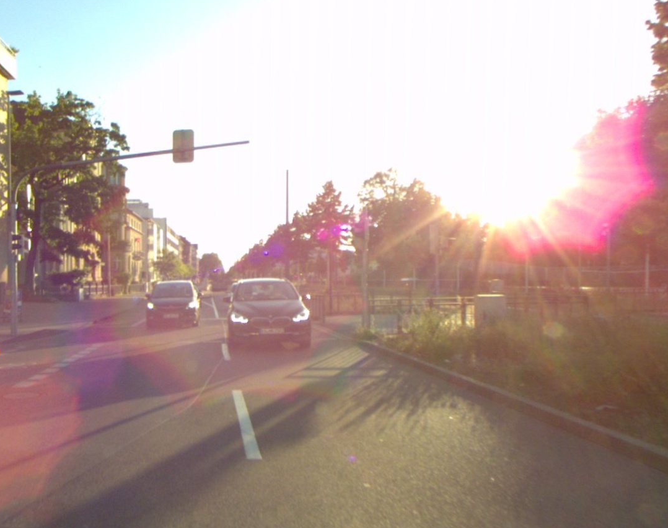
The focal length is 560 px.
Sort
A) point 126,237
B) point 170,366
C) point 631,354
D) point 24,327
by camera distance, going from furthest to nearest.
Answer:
point 126,237 → point 24,327 → point 170,366 → point 631,354

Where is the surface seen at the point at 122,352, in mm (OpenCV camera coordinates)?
(-4914, 2056, 12218)

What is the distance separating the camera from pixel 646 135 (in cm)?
7294

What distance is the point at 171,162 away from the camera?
15.7 m

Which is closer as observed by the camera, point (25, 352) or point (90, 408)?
point (90, 408)

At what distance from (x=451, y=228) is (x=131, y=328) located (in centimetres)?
3494

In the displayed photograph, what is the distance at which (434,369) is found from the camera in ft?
33.2

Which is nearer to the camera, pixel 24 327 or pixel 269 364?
pixel 269 364

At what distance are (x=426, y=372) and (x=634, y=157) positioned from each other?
67262 mm

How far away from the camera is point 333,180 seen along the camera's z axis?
2763 cm

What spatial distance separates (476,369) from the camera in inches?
408

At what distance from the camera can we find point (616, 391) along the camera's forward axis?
22.9 ft

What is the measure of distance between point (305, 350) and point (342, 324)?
6.71m

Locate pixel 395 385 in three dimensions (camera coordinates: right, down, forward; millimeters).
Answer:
(792, 1881, 9229)

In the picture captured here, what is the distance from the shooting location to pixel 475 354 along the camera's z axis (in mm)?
10547

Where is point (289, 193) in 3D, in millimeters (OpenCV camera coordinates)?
(-3867, -5349, 43873)

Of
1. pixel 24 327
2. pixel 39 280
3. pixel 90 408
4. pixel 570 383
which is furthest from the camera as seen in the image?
pixel 39 280

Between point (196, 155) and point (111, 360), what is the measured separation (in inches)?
294

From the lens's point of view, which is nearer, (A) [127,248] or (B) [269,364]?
(B) [269,364]

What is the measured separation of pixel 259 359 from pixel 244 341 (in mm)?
834

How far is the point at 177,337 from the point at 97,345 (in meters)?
2.69

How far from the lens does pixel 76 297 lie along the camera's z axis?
38209mm

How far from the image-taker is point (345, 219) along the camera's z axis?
27.3 metres
